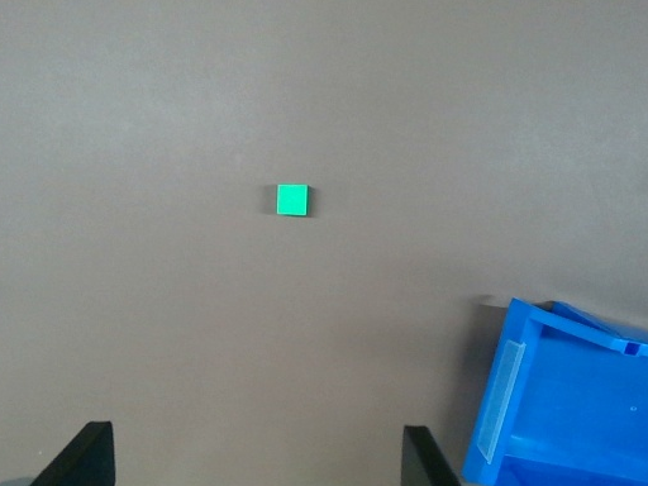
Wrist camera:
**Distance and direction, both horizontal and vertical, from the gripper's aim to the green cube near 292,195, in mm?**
right 13, up 114

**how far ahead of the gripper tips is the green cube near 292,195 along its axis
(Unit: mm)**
413

